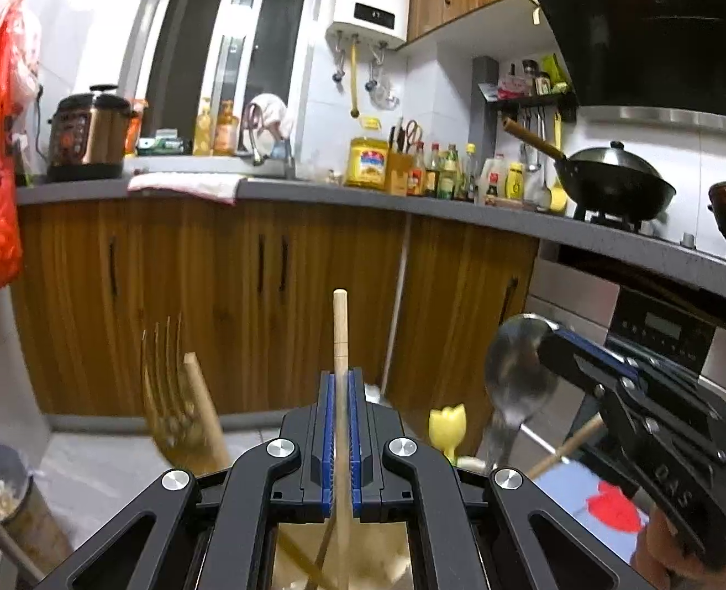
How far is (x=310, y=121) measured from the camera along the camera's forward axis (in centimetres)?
132.9

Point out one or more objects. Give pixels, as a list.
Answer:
- upright wooden chopstick [341, 331]
- bin [11, 484]
- blurred fork [167, 375]

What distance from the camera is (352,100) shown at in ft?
4.440

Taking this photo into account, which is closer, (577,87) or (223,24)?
(577,87)

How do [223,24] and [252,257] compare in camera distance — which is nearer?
[252,257]

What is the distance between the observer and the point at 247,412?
0.998m

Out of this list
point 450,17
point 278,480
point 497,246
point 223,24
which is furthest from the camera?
point 223,24

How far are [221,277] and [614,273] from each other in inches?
35.14

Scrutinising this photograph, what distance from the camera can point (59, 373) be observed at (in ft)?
2.245

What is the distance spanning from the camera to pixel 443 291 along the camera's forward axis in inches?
34.79

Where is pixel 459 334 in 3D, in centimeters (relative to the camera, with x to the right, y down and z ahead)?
(24.3, 9.8, 82.4)

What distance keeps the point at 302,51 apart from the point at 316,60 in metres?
0.189

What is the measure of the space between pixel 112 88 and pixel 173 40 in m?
0.660

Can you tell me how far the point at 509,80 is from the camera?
111.1cm

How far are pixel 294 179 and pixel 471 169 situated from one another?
714mm

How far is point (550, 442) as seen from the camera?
559 millimetres

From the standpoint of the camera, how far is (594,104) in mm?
809

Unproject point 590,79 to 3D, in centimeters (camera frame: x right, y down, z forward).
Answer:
(74.8, -69.1, 74.8)
